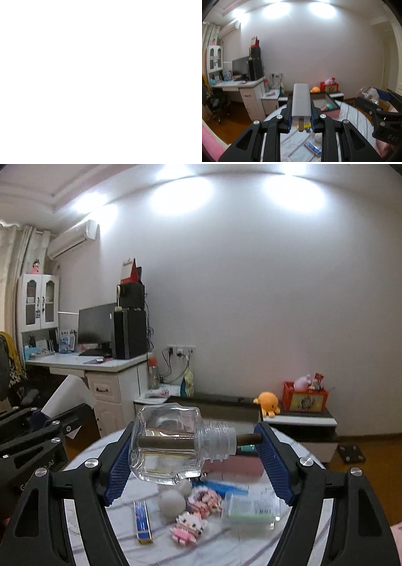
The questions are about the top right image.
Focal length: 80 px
- Test: the grey power bank seen at column 301, row 99 width greater than 0.9cm? Reply YES or NO.
- YES
- Find the depth of the dark open box seen at column 328, row 102. Report lengths in cm.
- 48.2cm
- The grey power bank seen at column 301, row 99 is how far from the camera? Report lengths in cm.
- 9.4cm
